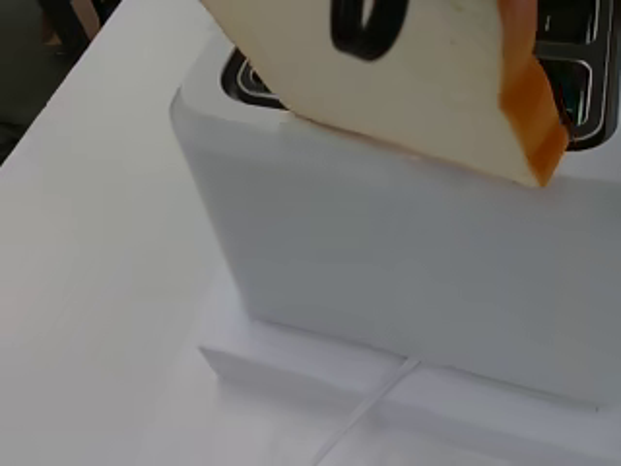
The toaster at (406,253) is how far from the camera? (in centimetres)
27.6
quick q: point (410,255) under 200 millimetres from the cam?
No.
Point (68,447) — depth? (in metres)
0.415
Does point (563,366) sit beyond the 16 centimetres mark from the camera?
Yes.
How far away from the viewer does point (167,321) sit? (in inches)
18.1
